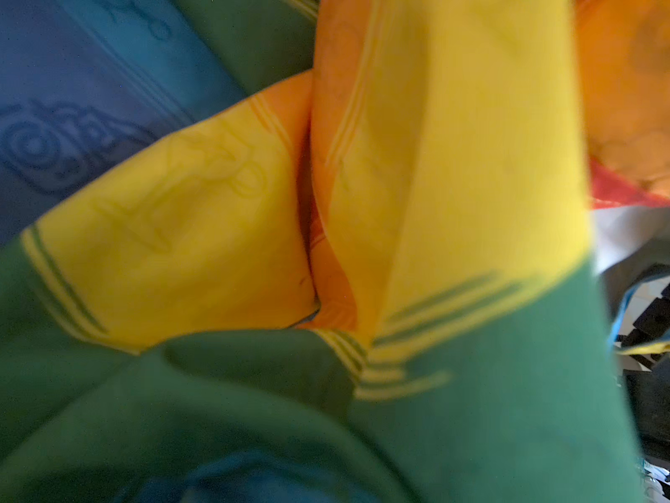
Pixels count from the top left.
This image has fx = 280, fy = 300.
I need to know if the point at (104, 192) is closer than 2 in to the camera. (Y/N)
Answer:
N
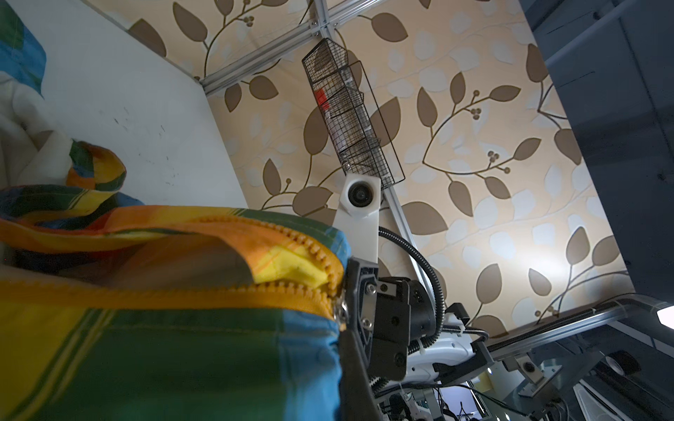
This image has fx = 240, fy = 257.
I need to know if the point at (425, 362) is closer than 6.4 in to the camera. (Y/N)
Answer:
N
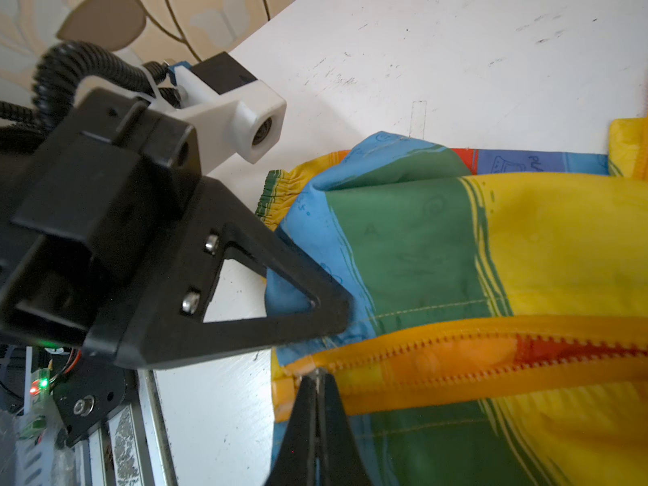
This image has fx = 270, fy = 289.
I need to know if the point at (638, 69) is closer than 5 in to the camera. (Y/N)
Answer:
N
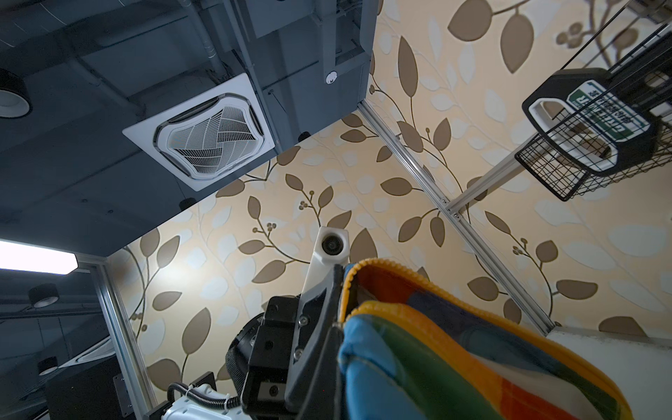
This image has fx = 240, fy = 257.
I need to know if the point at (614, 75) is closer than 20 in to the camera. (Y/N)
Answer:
Y
